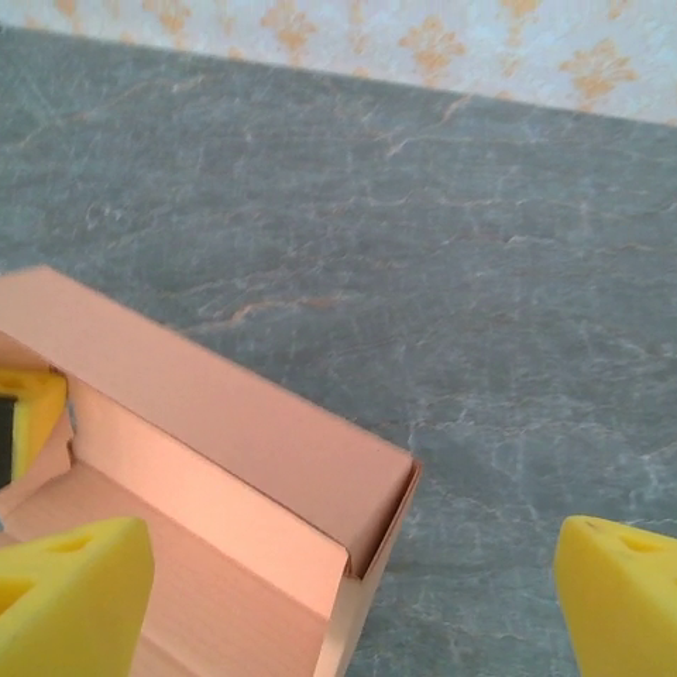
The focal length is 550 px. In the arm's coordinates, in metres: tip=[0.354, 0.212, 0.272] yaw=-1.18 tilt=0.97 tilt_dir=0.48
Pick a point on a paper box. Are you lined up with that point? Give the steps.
Paper box: at (306, 490)
Where the gripper would land if lowered vertically: (373, 567)
Gap right in the picture ~ -0.016 m
Gap up in the picture ~ 0.017 m
Picture right, in the arm's axes = (cos(yaw), sin(yaw)) = (cos(-1.18), sin(-1.18)) = (0.381, -0.925)
Picture up, in the arm's axes = (-sin(yaw), cos(yaw)) = (0.925, 0.381)
Move = gap right * picture right + gap up * picture up = -0.016 * (0.381, -0.925) + 0.017 * (0.925, 0.381) = (0.010, 0.021) m
Goal = tip + move = (0.354, 0.212) + (0.010, 0.021) = (0.364, 0.233) m
Length of the move = sqrt(0.010**2 + 0.021**2) = 0.023 m
Lined up (within 0.02 m)? 0.023 >= 0.02, so no
